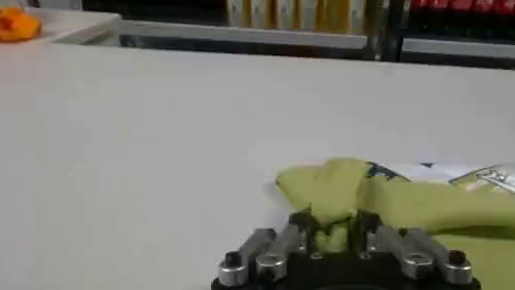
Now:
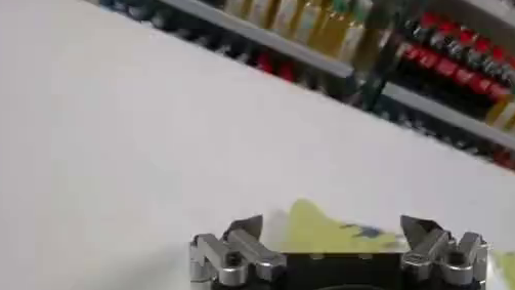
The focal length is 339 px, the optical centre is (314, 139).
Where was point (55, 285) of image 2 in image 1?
[114, 254]
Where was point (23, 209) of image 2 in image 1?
[76, 205]
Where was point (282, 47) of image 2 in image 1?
[292, 40]
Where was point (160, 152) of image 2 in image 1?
[187, 139]
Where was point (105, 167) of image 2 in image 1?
[141, 161]
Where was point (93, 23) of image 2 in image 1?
[110, 60]
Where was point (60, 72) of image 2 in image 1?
[89, 102]
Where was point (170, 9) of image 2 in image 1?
[184, 44]
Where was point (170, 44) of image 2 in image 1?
[180, 58]
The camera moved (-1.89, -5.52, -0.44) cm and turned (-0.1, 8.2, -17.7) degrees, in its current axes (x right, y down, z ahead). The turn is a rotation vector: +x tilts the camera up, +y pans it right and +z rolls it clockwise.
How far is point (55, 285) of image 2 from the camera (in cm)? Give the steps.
Match in image 1: (114, 254)
Lens distortion: small
Without the rotation = (114, 254) rotated by (0.1, -8.2, 17.7) degrees = (13, 185)
Parallax in y = 185 - 285 = -100 px
Pixels from centre = 185 - 139 = 46 px
Depth = (focal length · move down - pixels from centre · move ahead) / parallax = (339 · (-5.52) - 46 · (-0.44)) / (-100) = (-1871.28 - (-20.24)) / (-100) = -1851.04 / (-100) = 18.5 cm
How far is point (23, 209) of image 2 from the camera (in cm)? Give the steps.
Match in image 1: (76, 205)
Lens distortion: small
Without the rotation = (76, 205) rotated by (0.1, -8.2, 17.7) degrees = (-15, 120)
Parallax in y = 120 - 209 = -89 px
Pixels from centre = 120 - 139 = -19 px
Depth = (focal length · move down - pixels from centre · move ahead) / parallax = (339 · (-5.52) - (-19) · (-0.44)) / (-89) = (-1871.28 - 8.36) / (-89) = -1879.64 / (-89) = 21.1 cm
